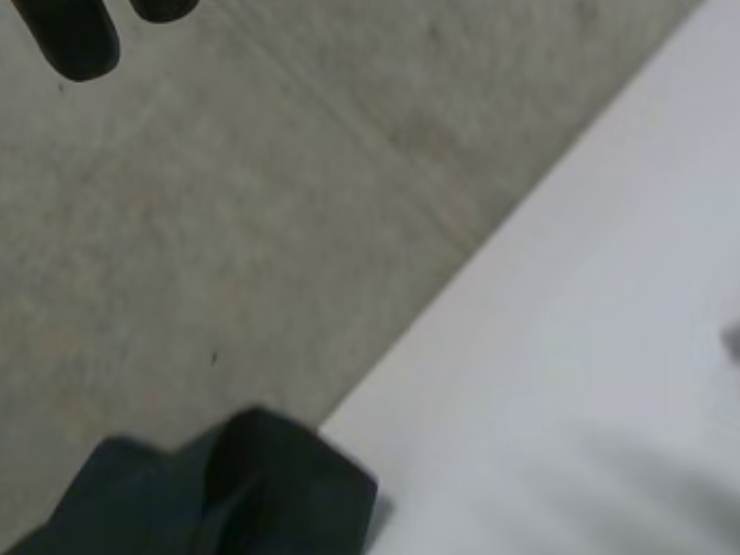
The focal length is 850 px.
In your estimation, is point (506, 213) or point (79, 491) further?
point (506, 213)

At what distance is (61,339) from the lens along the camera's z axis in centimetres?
63.9

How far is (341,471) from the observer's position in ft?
1.522

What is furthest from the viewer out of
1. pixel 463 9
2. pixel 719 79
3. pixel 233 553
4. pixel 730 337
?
pixel 463 9

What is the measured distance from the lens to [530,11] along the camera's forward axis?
27.65 inches

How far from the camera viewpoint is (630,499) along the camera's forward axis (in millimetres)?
330

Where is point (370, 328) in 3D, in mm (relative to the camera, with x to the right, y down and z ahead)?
(1, 41, 695)

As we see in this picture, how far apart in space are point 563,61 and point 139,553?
1.667 feet

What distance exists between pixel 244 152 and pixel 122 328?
0.528 feet

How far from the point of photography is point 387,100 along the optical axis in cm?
68.1

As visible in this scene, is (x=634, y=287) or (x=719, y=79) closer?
(x=634, y=287)

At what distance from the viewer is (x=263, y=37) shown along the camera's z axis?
2.142 feet

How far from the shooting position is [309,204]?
674 millimetres

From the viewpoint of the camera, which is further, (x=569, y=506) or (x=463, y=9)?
(x=463, y=9)

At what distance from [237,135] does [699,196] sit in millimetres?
348

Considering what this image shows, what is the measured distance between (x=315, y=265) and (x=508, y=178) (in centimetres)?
17.9

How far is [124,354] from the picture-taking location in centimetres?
65.1

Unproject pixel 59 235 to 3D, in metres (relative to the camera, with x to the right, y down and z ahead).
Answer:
(-0.226, -0.031, 0.632)

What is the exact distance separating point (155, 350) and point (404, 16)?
0.327 meters

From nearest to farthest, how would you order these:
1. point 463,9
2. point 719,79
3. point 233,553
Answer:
1. point 233,553
2. point 719,79
3. point 463,9

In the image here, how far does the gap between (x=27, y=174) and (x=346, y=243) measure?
24.0 centimetres

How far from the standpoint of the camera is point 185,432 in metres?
0.667

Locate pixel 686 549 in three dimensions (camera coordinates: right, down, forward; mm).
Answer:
(109, 94, 291)
